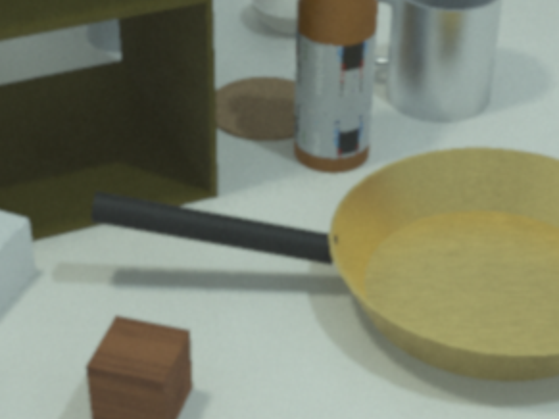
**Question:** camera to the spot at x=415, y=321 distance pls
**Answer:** Maybe 92.4 cm.

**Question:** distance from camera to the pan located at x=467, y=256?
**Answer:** Maybe 98.5 cm.

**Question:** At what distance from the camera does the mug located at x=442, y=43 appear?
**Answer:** Looks like 109.7 cm.

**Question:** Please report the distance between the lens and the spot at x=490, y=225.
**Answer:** Approximately 101.6 cm.

